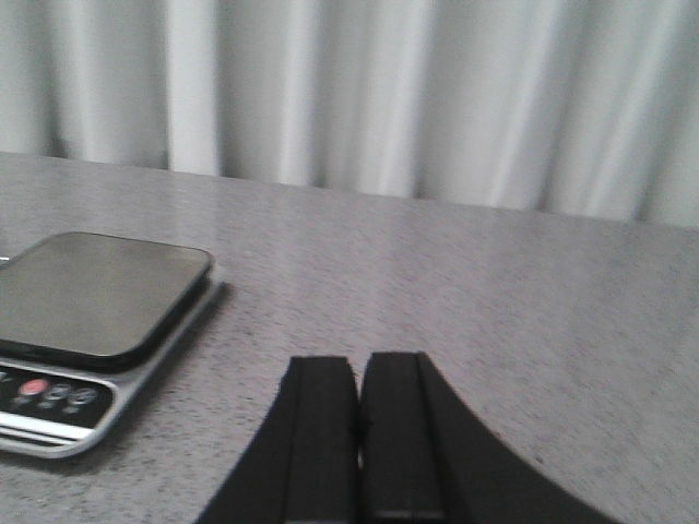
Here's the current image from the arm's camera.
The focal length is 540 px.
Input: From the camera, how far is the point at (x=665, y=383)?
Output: about 396 millimeters
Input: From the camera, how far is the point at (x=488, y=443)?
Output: about 78 millimeters
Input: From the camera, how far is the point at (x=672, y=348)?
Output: about 437 millimeters
